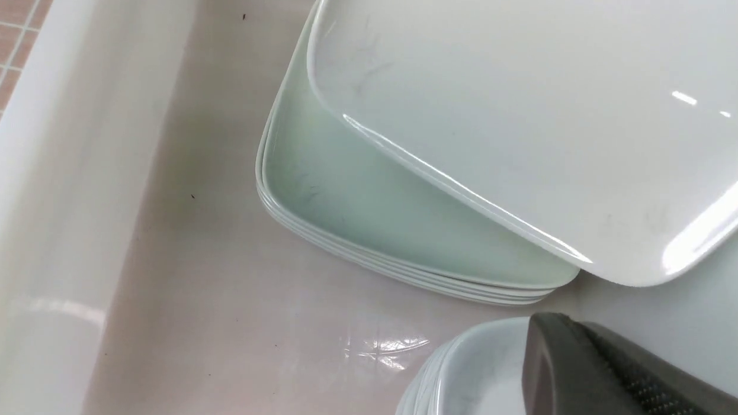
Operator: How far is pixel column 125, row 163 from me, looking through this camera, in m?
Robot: 0.361 metres
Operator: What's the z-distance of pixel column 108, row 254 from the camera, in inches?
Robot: 14.0 inches
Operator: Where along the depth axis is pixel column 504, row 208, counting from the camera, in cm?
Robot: 30.9 centimetres
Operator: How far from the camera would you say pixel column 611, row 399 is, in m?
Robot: 0.081 metres
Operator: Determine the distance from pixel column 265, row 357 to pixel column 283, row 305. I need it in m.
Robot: 0.038 metres
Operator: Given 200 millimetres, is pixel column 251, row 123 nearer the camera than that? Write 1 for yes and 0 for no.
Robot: 0
